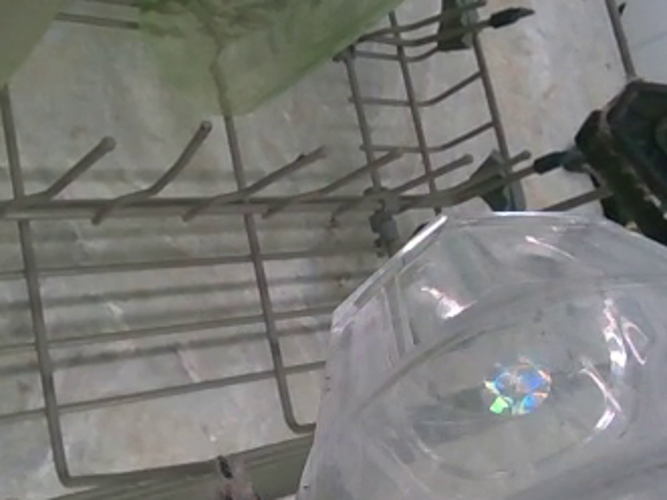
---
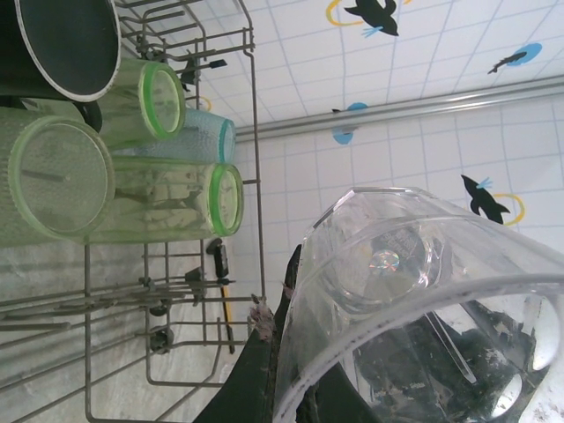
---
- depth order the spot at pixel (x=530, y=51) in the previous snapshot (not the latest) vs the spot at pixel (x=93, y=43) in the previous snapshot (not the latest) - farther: the spot at pixel (x=530, y=51) in the previous snapshot (not the latest)
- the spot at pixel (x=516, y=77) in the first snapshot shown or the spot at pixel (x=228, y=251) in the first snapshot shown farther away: the spot at pixel (x=516, y=77) in the first snapshot shown
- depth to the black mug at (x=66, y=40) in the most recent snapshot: 184 millimeters
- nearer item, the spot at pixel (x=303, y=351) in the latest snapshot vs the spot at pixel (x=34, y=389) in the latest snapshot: the spot at pixel (x=303, y=351) in the latest snapshot
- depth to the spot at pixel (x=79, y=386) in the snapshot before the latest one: 335 millimeters
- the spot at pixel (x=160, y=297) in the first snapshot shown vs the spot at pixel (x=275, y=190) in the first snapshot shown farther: the spot at pixel (x=275, y=190) in the first snapshot shown
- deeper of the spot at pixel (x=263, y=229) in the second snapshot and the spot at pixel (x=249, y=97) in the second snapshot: the spot at pixel (x=263, y=229) in the second snapshot
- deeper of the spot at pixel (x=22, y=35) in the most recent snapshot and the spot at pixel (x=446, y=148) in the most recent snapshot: the spot at pixel (x=446, y=148) in the most recent snapshot
